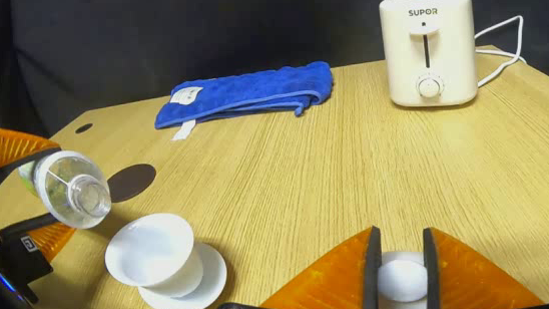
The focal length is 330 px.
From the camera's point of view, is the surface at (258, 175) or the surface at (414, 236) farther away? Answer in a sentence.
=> The surface at (258, 175) is more distant.
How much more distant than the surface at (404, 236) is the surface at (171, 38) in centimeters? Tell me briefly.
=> Close to 45.8 cm.
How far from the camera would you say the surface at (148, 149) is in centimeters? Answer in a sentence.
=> The camera is 52.9 cm from the surface at (148, 149).
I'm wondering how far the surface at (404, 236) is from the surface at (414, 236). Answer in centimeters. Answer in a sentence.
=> It's about 0.8 cm.
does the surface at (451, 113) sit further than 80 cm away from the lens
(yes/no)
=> No.
